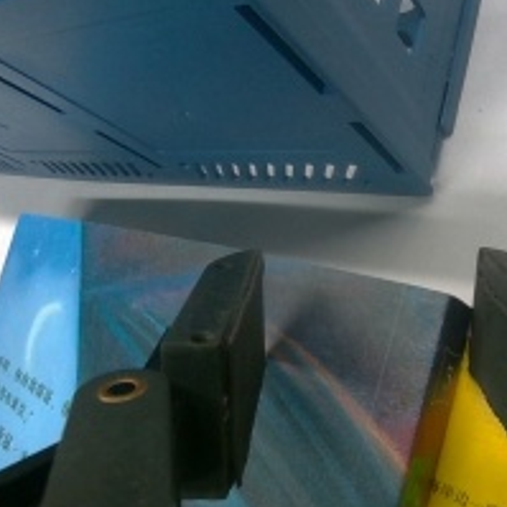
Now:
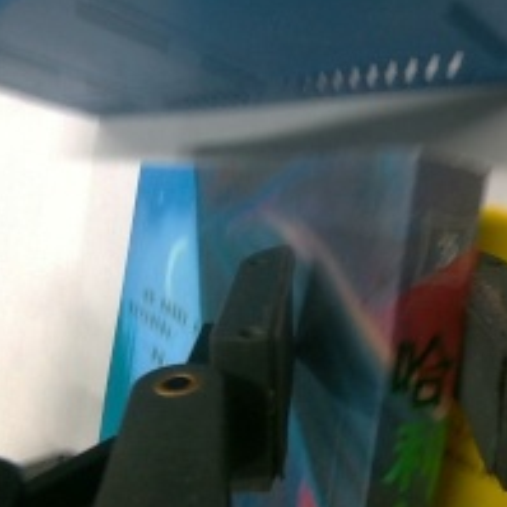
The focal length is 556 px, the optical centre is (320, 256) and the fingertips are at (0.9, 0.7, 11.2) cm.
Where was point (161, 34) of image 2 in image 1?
[54, 103]
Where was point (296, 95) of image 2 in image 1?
[194, 180]
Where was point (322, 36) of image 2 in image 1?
[225, 130]
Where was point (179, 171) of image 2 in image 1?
[63, 227]
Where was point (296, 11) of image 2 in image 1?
[203, 103]
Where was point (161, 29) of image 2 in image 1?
[54, 98]
